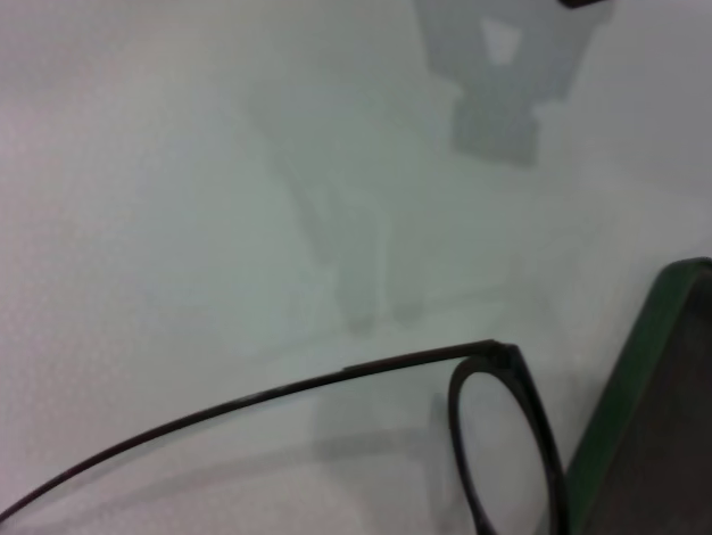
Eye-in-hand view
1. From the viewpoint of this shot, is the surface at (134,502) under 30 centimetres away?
Yes.
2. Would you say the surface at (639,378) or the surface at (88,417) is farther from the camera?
surface at (639,378)
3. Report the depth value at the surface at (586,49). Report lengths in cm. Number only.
23.8
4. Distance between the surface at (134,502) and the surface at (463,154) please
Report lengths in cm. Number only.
13.8
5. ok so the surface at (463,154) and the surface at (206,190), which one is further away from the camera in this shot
surface at (463,154)
